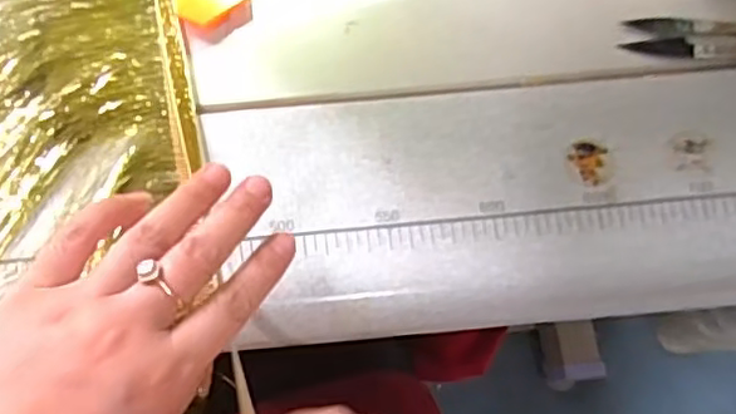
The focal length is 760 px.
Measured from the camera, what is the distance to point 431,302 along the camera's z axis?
0.376 meters

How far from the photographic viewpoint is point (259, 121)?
381 mm

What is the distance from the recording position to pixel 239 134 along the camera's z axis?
37.6 centimetres

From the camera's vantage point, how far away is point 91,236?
0.279m

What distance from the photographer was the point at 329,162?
383mm

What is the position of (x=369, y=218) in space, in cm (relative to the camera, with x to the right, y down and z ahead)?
(-0.1, 0.7, 37.7)

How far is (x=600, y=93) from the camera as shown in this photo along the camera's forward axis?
0.423 m

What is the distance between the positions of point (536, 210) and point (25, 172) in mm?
246

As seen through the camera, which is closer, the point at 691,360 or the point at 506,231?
the point at 506,231

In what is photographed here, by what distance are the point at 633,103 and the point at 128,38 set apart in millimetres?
252

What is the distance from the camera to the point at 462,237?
0.383 meters

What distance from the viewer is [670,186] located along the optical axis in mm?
413

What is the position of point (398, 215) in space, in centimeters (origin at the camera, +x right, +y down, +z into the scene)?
(1.2, 0.5, 38.0)

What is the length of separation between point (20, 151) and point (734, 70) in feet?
1.172

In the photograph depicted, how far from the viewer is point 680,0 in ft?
1.476

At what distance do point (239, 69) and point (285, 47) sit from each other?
2.7 cm

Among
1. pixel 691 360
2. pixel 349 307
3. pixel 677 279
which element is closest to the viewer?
pixel 349 307

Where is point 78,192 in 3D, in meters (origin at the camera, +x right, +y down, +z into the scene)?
(-0.138, -0.008, 0.349)

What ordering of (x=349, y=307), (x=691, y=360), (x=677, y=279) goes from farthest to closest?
(x=691, y=360) → (x=677, y=279) → (x=349, y=307)

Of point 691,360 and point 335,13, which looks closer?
point 335,13

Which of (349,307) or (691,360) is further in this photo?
(691,360)
